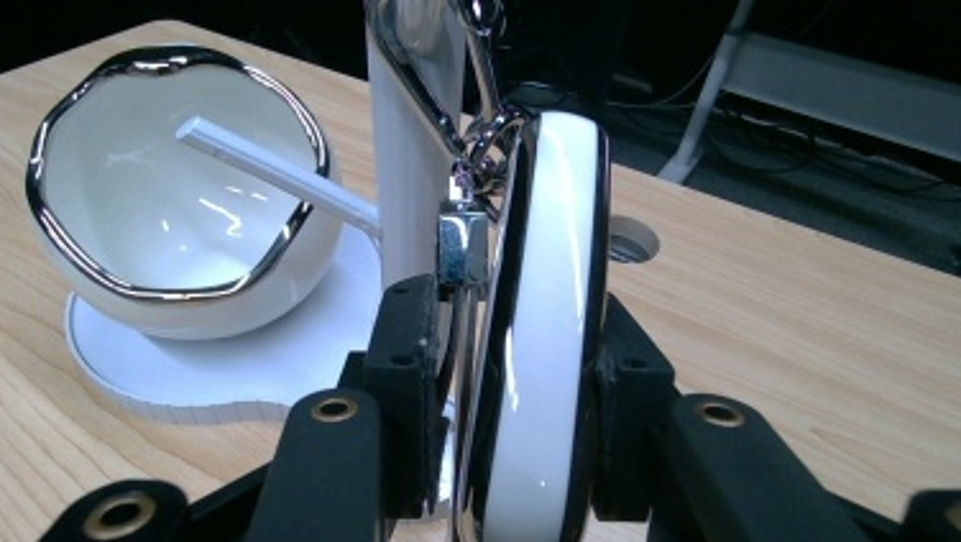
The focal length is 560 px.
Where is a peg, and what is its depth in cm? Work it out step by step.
Position in the image: (279, 175)
Endpoints: (181, 122), (378, 221)
Apparent span = √((378 − 181)² + (221 − 122)²) = 220 px
Actual span ≈ 5.0 cm
Depth = focal length × actual span ÷ apparent span = 560 × 5.0 ÷ 220 = 12.7 cm
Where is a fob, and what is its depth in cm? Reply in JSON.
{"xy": [540, 333], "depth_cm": 7.8}
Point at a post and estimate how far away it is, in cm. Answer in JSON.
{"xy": [412, 164], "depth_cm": 11.3}
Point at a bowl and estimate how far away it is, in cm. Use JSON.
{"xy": [164, 193], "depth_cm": 28.6}
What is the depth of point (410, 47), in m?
0.109
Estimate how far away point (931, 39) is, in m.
1.244
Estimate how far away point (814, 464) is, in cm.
25.5
